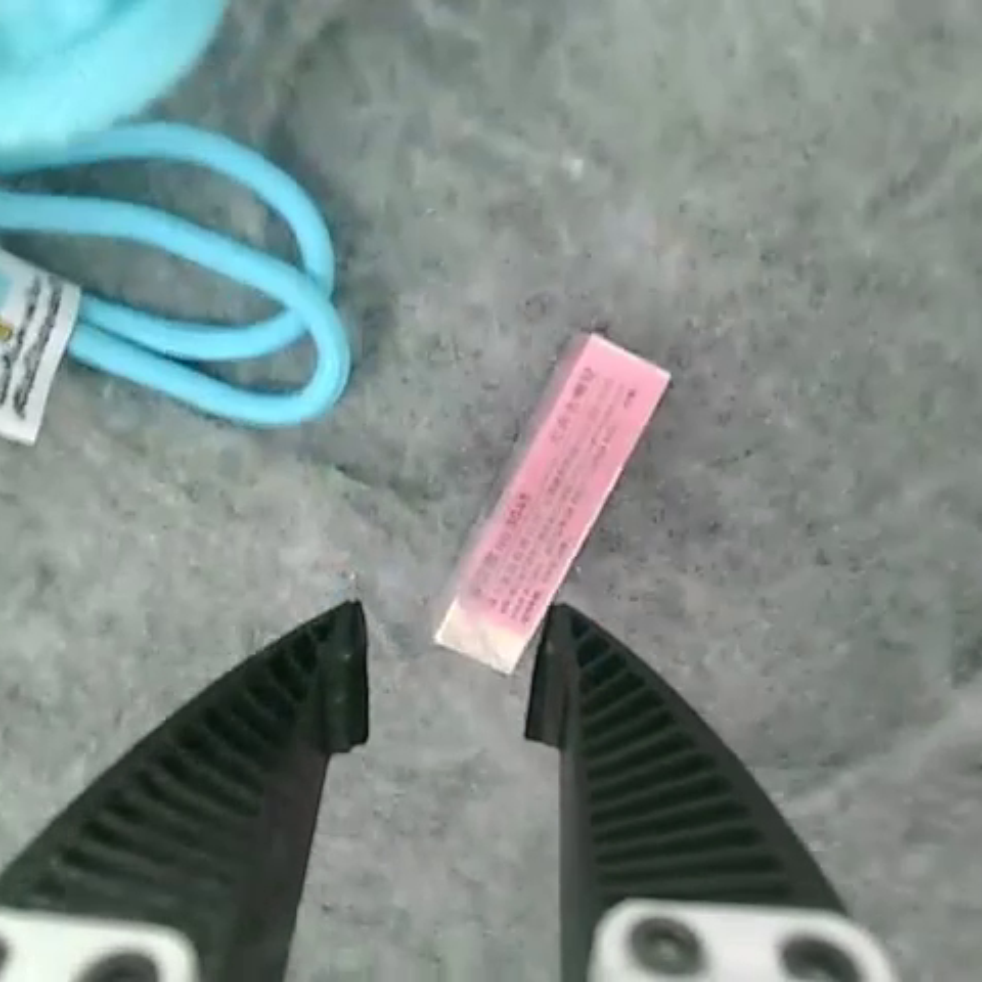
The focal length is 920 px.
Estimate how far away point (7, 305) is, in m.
0.155
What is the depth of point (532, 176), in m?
0.158
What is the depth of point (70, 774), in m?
0.182
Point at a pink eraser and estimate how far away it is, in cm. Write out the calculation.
Position in the image: (557, 500)
Endpoints: (470, 656), (625, 351)
Apparent span = sqrt((625 - 470)^2 + (656 - 351)^2) = 342 px
Real span ≈ 5.9 cm
Distance from the camera = focal length * real span / apparent span = 920 * 5.9 / 342 = 15.9 cm
